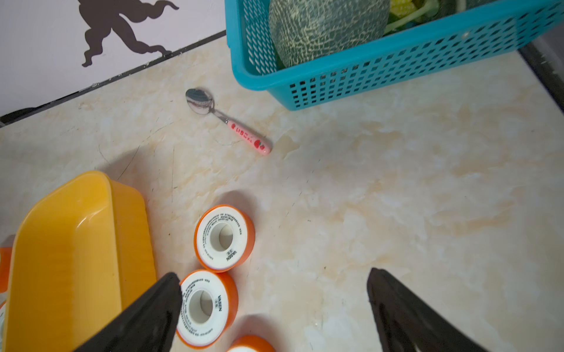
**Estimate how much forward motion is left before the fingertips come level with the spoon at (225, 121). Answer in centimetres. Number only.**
24.5

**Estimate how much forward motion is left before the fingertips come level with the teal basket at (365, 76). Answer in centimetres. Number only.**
17.8

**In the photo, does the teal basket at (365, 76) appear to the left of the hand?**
No

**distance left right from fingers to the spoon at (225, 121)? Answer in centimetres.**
left 8.1

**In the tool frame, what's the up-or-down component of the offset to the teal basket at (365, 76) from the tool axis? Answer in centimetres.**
up 7.7

